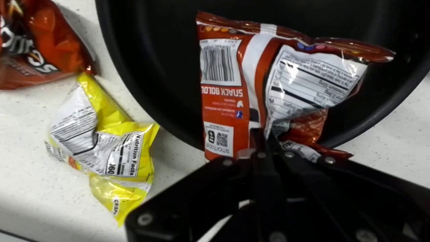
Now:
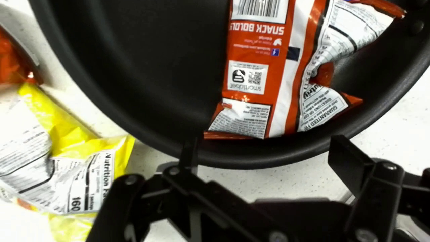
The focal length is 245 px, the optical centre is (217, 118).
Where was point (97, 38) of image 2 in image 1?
[140, 45]
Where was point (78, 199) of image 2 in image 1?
[114, 165]
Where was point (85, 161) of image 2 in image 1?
[121, 138]
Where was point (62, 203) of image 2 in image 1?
[102, 167]
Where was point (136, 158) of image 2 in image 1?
[157, 140]
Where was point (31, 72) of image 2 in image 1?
[89, 66]
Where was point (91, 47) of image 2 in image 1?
[135, 53]
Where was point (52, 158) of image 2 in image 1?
[97, 132]
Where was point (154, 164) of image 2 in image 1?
[171, 147]
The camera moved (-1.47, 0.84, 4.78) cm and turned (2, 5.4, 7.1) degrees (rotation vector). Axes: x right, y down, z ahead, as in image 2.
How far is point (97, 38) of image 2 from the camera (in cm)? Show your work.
Same point in image 1: (140, 45)
Lens distortion: small
Corrected for the turn = (140, 45) rotated by (-2, -5.4, -7.1) degrees = (106, 63)
Parallax in y = 63 - 38 = 25 px
Pixels from centre = 63 - 118 = -55 px
Depth = (focal length * move down - pixels from centre * move ahead) / parallax = (245 * 0.84 - (-55) * 4.78) / 25 = (205.8 - (-262.9)) / 25 = 468.7 / 25 = 18.7 cm
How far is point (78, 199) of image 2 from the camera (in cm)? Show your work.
Same point in image 1: (114, 165)
Lens distortion: small
Corrected for the turn = (114, 165) rotated by (-2, -5.4, -7.1) degrees = (92, 191)
Parallax in x = 92 - 78 = 14 px
Pixels from centre = 92 - 217 = -125 px
Depth = (focal length * move right - pixels from centre * move ahead) / parallax = (245 * (-1.47) - (-125) * 4.78) / 14 = (-360.15 - (-597.5)) / 14 = 237.35 / 14 = 17.0 cm
